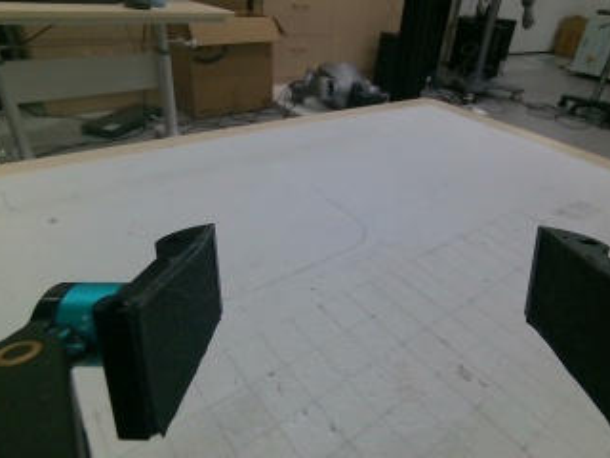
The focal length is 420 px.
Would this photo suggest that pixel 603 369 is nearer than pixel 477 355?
Yes

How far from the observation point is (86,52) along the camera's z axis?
2025 mm

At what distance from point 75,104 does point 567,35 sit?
17.186ft

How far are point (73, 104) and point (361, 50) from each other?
203.3 cm

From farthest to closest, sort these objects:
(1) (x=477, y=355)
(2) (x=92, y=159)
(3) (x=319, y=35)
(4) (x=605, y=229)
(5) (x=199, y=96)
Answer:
1. (3) (x=319, y=35)
2. (5) (x=199, y=96)
3. (2) (x=92, y=159)
4. (4) (x=605, y=229)
5. (1) (x=477, y=355)

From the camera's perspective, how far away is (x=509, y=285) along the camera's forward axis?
10.42 inches

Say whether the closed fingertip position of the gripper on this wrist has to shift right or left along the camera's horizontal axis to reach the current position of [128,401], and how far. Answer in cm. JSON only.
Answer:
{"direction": "left", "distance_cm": 4.6}

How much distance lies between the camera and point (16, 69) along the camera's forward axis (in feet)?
5.116

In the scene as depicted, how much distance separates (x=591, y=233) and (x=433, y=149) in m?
0.190

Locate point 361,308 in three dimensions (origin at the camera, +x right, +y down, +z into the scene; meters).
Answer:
(0.033, 0.046, 0.240)

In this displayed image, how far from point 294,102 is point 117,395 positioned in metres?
2.743

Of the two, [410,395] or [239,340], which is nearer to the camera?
[410,395]

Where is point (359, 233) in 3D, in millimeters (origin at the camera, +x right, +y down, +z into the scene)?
(41, 4, 307)

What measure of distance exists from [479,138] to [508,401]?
1.294ft

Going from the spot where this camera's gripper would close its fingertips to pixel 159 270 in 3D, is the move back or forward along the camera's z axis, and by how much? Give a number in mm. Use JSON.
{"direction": "back", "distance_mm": 33}

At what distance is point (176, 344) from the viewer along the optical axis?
0.256ft

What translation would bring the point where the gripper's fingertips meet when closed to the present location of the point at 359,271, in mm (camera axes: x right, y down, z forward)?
(18, 21, 157)

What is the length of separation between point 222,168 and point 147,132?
6.411 feet

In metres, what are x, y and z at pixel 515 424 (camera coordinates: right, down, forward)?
(0.096, 0.089, 0.181)

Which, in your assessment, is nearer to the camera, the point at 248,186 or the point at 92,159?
the point at 248,186

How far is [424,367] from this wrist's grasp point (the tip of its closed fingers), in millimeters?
121

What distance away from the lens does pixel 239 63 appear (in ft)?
7.895

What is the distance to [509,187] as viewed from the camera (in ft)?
1.284

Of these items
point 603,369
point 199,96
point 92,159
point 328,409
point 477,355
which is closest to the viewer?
point 603,369

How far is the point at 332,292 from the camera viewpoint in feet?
0.824

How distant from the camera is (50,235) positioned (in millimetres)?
286

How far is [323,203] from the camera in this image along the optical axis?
343mm
